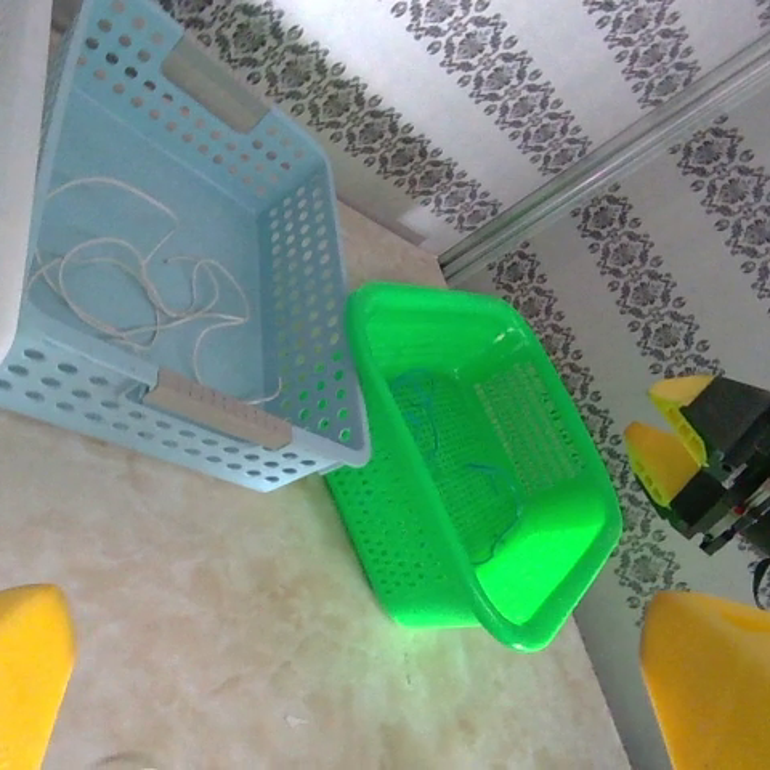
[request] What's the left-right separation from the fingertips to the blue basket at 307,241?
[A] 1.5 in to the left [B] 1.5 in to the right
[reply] A
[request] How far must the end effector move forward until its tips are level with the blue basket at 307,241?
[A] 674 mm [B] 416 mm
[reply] B
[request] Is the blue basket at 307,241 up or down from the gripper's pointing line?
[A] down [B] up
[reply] A
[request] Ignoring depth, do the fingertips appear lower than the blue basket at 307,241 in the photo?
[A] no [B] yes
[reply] B
